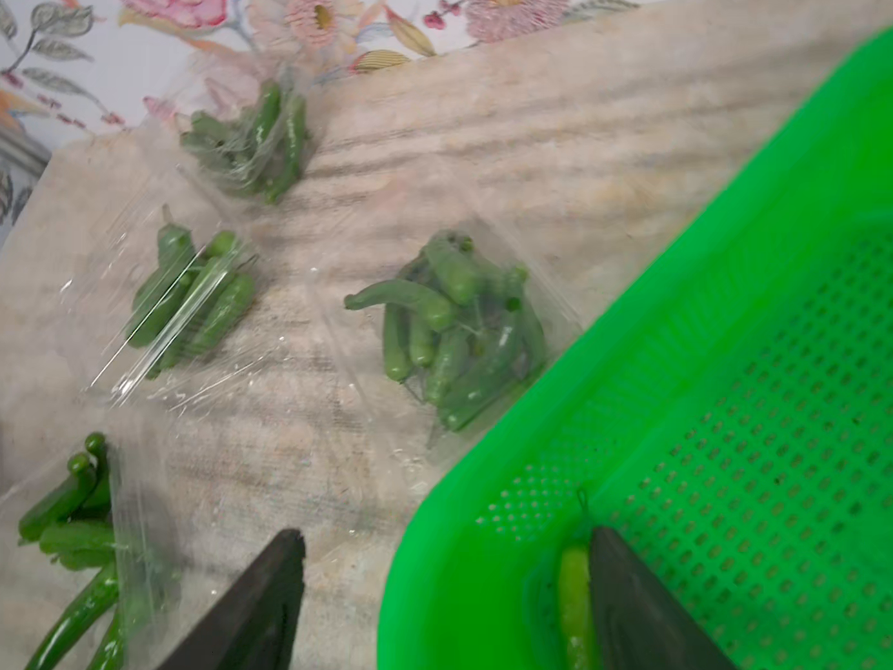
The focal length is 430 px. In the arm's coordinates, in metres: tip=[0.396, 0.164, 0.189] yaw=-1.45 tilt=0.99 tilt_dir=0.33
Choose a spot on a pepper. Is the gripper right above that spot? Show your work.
Pepper: at (573, 612)
Spot straight below the gripper: (535, 562)
Offset right in the image ≈ 0.017 m
Offset up in the image ≈ -0.021 m
Image right, in the arm's axes = (cos(yaw), sin(yaw)) = (cos(-1.45), sin(-1.45)) = (0.121, -0.993)
Image up, in the arm's axes = (-sin(yaw), cos(yaw)) = (0.993, 0.121)
Move = offset right × image right + offset up × image up = 0.017 × (0.121, -0.993) + (-0.021) × (0.993, 0.121) = (-0.019, -0.019) m
Target = tip + move = (0.396, 0.164) + (-0.019, -0.019) = (0.377, 0.145) m
Distance to move = √((-0.019)² + (-0.019)²) = 0.027 m
Lined up (within 0.02 m)? 0.027 ≥ 0.02, so no
